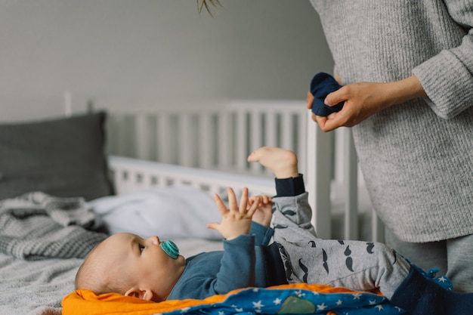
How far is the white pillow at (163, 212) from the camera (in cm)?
138.7
